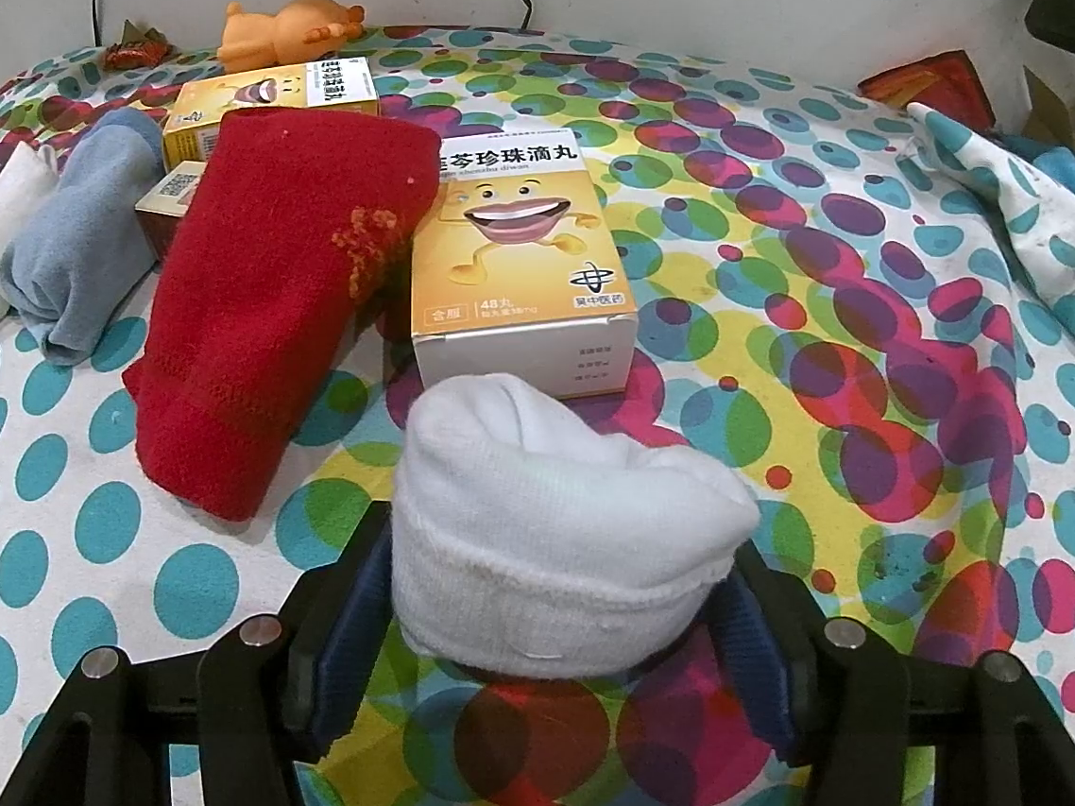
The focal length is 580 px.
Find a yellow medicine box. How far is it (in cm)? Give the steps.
Position in the image: (520, 258)
Edge pixels: (411, 264), (621, 264)
Span in pixels = 621 - 411 = 210 px
Real span: about 5.0 cm
Depth = focal length * real span / span in pixels = 580 * 5.0 / 210 = 13.8 cm
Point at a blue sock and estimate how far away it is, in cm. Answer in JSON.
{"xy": [83, 238], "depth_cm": 13.4}
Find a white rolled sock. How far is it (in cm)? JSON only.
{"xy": [555, 487], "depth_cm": 7.7}
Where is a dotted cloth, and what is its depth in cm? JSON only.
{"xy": [839, 313], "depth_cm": 16.9}
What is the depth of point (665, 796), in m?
0.09
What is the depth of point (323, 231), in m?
0.12
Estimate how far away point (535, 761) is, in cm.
9.2
